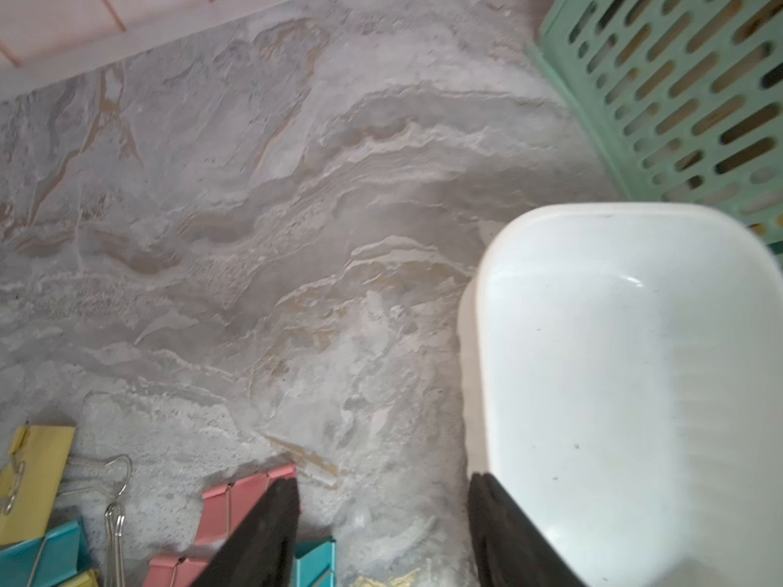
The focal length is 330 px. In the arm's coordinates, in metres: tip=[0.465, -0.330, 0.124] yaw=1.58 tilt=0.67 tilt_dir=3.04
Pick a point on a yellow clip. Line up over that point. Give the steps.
Yellow clip: pixel (31, 475)
Where the gripper would land: (368, 426)
Error right in the picture ≈ -0.174 m
Error up in the picture ≈ -0.017 m
Picture right, in the arm's axes = (cos(yaw), sin(yaw)) = (cos(1.58), sin(1.58)) = (-0.009, 1.000)
Picture up, in the arm's axes = (-sin(yaw), cos(yaw)) = (-1.000, -0.009)
Move = error right × picture right + error up × picture up = -0.174 × (-0.009, 1.000) + (-0.017) × (-1.000, -0.009) = (0.019, -0.174) m
Target = tip + move = (0.465, -0.330) + (0.019, -0.174) = (0.484, -0.504) m
Length of the move = √(0.019² + (-0.174)²) = 0.175 m
Lined up before the move (within 0.02 m)? 0.175 ≥ 0.02, so no
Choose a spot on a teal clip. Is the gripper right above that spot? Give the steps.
Teal clip: pixel (44, 561)
Where the gripper would land: (368, 426)
Error right in the picture ≈ -0.164 m
Error up in the picture ≈ -0.056 m
Picture right, in the arm's axes = (cos(yaw), sin(yaw)) = (cos(1.58), sin(1.58)) = (-0.009, 1.000)
Picture up, in the arm's axes = (-sin(yaw), cos(yaw)) = (-1.000, -0.009)
Move = error right × picture right + error up × picture up = -0.164 × (-0.009, 1.000) + (-0.056) × (-1.000, -0.009) = (0.057, -0.163) m
Target = tip + move = (0.465, -0.330) + (0.057, -0.163) = (0.522, -0.493) m
Length of the move = √(0.057² + (-0.163)²) = 0.173 m
Lined up (within 0.02 m)? 0.173 ≥ 0.02, so no
